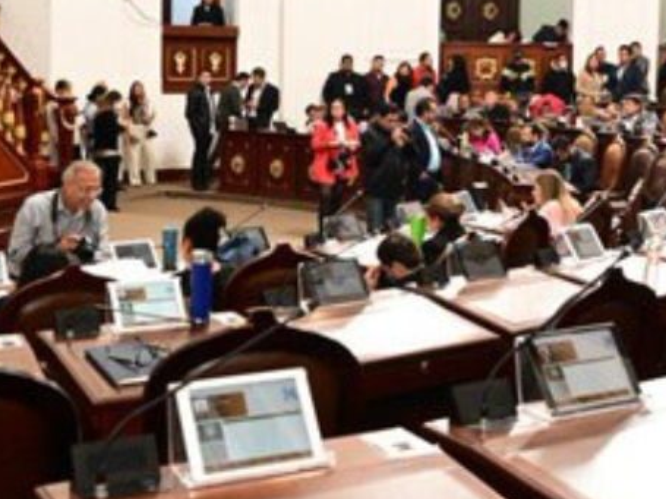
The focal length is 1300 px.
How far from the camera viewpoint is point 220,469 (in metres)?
2.36

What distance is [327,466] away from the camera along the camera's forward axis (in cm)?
243

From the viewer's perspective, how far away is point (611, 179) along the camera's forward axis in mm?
9781

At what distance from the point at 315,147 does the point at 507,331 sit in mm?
8609

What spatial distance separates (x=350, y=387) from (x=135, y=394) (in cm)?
55

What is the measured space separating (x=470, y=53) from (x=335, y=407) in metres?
15.1

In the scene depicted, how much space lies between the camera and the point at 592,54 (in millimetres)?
16682

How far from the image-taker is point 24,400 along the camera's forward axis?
2776 millimetres

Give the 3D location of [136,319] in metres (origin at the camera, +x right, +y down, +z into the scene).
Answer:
(-0.60, 0.21, 4.04)

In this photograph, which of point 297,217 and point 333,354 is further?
point 297,217

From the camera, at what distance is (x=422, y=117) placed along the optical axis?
11.2 m

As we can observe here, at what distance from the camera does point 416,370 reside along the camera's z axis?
3.62 m

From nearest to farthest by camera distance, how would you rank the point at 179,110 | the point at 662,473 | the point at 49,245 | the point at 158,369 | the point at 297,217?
the point at 662,473, the point at 158,369, the point at 49,245, the point at 297,217, the point at 179,110

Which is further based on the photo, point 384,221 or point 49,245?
point 384,221

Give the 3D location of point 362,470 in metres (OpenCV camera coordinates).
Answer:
(0.06, 0.41, 2.43)

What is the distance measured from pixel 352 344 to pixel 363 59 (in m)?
14.2

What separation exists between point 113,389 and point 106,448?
1059mm

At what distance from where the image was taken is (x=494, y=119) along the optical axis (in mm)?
13612

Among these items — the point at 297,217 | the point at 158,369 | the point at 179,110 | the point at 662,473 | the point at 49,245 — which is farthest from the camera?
the point at 179,110

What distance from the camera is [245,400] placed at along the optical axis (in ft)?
8.01

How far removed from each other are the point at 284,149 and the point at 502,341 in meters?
10.5

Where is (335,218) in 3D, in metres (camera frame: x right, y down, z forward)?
(0.02, -0.15, 6.27)

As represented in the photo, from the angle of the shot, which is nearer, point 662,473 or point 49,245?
point 662,473
